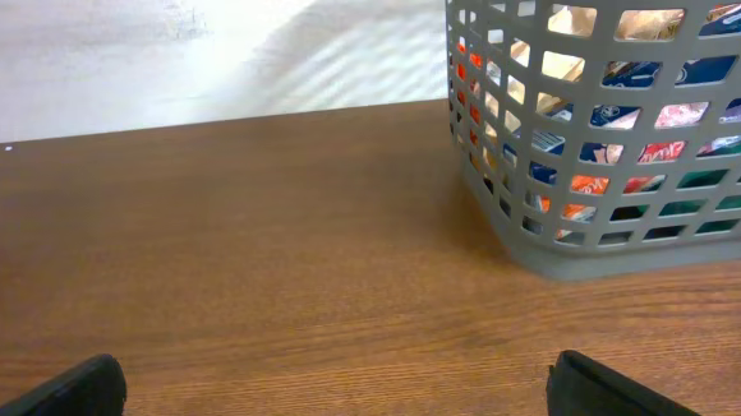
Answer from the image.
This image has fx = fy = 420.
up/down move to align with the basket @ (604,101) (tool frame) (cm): 3.8 up
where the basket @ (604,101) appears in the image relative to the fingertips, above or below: above
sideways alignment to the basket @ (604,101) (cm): 13.5 right
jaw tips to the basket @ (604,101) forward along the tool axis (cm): 15.4
